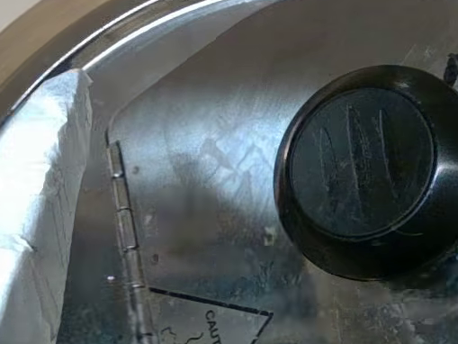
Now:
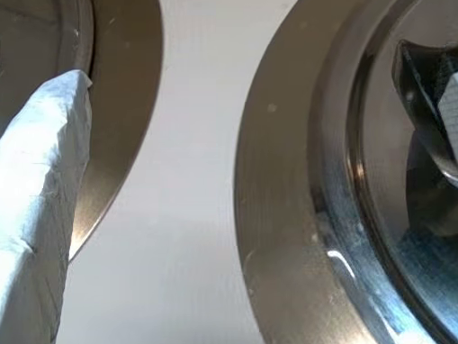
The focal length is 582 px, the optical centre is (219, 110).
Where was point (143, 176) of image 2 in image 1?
out of view
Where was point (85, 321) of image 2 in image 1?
out of view
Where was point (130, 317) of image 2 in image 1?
out of view
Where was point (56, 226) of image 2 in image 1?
on the gripper
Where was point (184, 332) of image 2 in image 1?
out of view
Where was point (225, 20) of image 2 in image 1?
out of view
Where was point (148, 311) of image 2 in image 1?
out of view
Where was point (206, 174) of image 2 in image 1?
out of view
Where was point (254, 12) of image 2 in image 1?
out of view
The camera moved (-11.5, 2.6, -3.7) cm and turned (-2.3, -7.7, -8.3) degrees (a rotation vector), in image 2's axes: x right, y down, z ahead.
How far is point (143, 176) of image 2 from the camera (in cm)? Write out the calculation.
Match in image 1: out of view, so can't triangulate
Depth: about 23.5 cm
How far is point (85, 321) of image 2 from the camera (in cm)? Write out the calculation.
Match in image 1: out of view, so can't triangulate
Depth: about 20.6 cm
